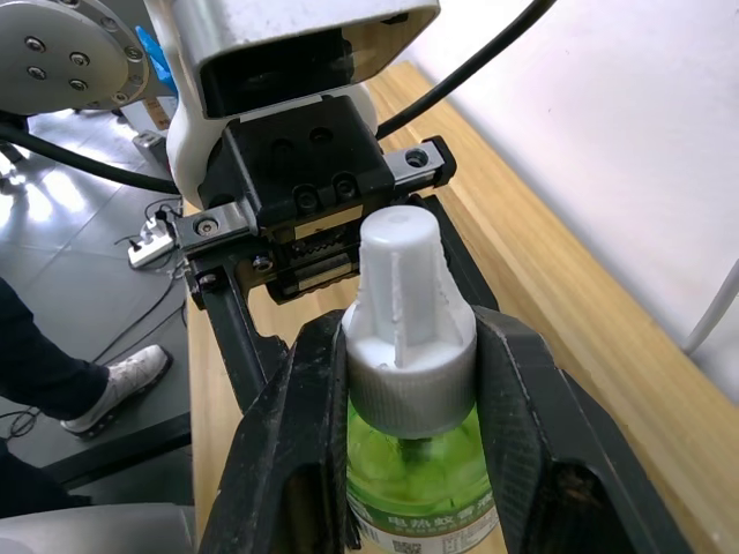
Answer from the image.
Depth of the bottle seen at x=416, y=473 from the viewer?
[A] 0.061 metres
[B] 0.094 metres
[B]
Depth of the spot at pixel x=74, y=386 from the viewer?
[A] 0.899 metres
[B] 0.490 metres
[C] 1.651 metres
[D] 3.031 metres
[A]
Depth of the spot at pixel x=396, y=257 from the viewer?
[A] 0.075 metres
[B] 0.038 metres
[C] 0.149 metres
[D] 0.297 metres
[A]
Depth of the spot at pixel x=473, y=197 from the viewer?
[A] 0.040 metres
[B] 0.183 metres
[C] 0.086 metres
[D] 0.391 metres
[D]
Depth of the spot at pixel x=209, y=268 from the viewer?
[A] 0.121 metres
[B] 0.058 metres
[A]
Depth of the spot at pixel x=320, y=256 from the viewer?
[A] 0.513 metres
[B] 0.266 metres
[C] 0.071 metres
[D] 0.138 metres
[D]
